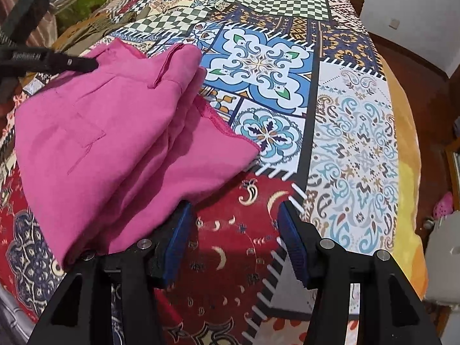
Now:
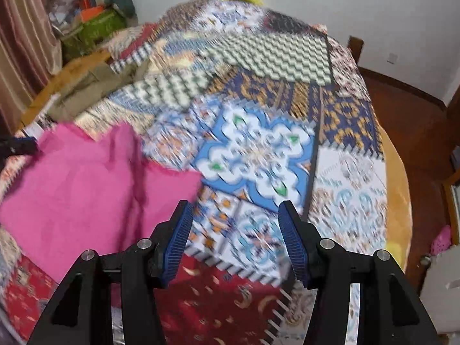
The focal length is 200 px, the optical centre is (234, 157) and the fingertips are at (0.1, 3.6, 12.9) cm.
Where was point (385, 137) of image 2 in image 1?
[385, 64]
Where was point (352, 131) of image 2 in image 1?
[351, 52]
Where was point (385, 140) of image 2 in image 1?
[385, 66]
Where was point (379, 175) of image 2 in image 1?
[382, 91]
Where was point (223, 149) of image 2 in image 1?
[224, 60]
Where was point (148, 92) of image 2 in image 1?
[148, 25]
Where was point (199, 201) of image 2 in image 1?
[199, 94]
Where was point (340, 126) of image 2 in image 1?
[340, 48]
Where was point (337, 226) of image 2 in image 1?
[346, 126]
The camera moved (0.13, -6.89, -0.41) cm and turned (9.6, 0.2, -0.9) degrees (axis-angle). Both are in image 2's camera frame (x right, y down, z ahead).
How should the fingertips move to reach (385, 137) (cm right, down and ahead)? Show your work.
Same point in image 1: (385, 64)
Lens distortion: too large to triangulate
Estimated depth ≈ 23.6 cm
Right of the camera ≈ 22.8 cm
Down from the camera ≈ -3.1 cm
From the fingertips = (right, down, depth) − fingertips = (22.8, -3.1, 23.6) − (0.1, 3.6, 12.9) = (22.7, -6.7, 10.7) cm
Is that point where the fingertips would close? no
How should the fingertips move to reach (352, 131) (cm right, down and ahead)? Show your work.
Same point in image 1: (351, 52)
Lens distortion: too large to triangulate
Estimated depth ≈ 23.8 cm
Right of the camera ≈ 16.2 cm
Down from the camera ≈ -3.6 cm
From the fingertips = (right, down, depth) − fingertips = (16.2, -3.6, 23.8) − (0.1, 3.6, 12.9) = (16.1, -7.2, 10.9) cm
Is that point where the fingertips would close? no
